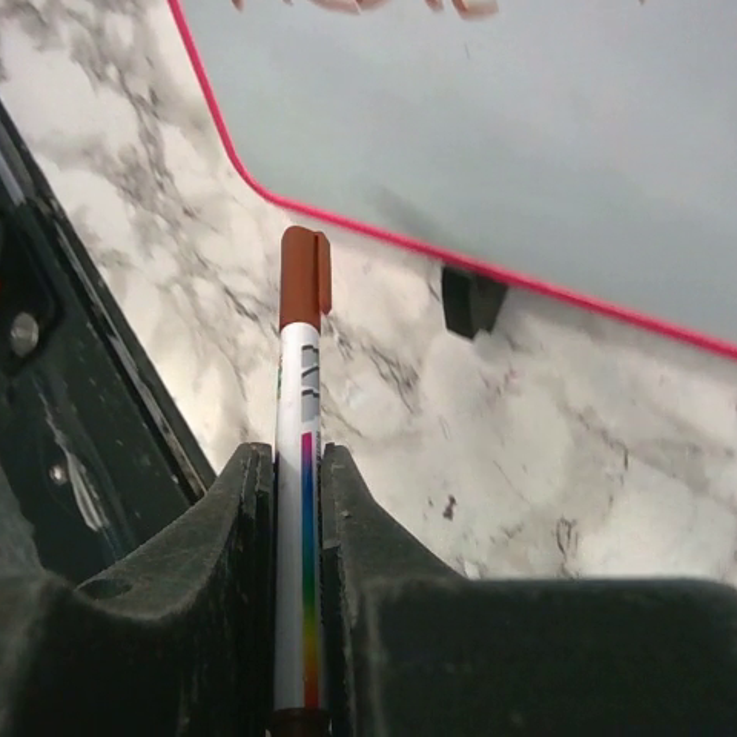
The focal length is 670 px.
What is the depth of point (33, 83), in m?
0.49
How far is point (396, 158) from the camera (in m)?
0.23
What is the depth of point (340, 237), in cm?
31.8
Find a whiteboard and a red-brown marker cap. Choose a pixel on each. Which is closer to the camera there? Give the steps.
Whiteboard: pixel (688, 172), depth ≈ 16.8 cm
Red-brown marker cap: pixel (304, 244), depth ≈ 18.9 cm
Depths: 16.8 < 18.9
Closer: whiteboard
